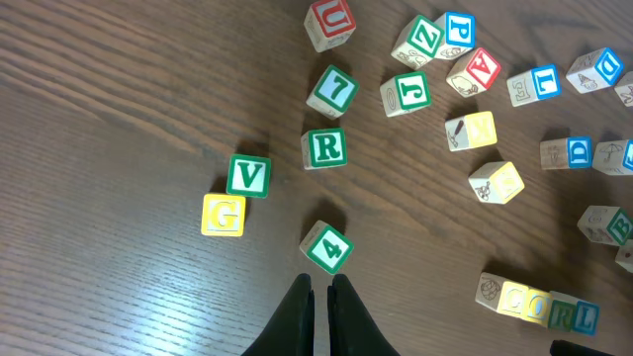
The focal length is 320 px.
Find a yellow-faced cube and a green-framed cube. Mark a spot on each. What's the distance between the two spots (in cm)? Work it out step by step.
Yellow-faced cube: at (225, 207), depth: about 23.7 cm
Green-framed cube: at (249, 167), depth: about 24.2 cm
Offset in the image plane: about 3.4 cm
Depth offset = 24.2 - 23.7 = 0.5 cm
Total distance = sqrt(offset in the image plane^2 + depth offset^2) = sqrt(3.4^2 + 0.5^2) = 3.4 cm
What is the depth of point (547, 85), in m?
0.308
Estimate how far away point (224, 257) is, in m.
0.267
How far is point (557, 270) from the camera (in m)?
0.347
